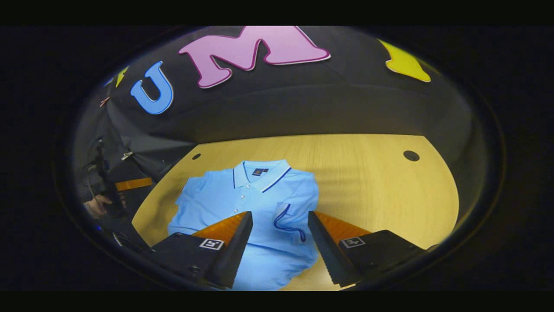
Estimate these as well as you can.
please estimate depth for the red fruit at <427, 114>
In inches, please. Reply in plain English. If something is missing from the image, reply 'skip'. skip
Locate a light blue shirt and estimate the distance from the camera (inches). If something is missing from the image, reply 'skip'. <242, 203>, 13.4 in
